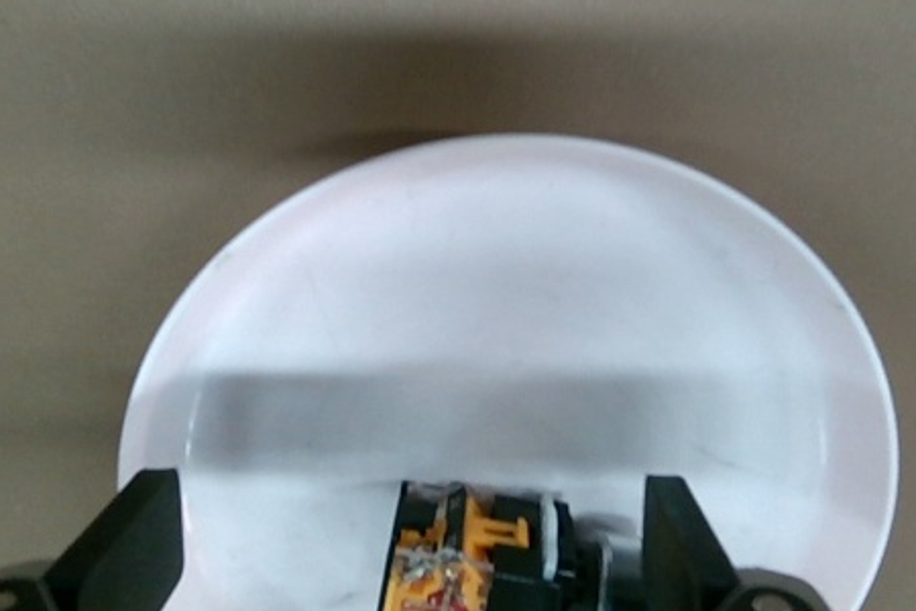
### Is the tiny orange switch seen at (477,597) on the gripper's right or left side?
right

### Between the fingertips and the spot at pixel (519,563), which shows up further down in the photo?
the spot at pixel (519,563)

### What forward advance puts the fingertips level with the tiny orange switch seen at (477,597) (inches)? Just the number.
0.5

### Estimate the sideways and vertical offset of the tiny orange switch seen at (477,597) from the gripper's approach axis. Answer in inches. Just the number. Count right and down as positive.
(0.5, 1.2)

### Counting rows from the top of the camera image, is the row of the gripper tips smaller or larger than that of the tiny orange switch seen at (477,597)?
smaller

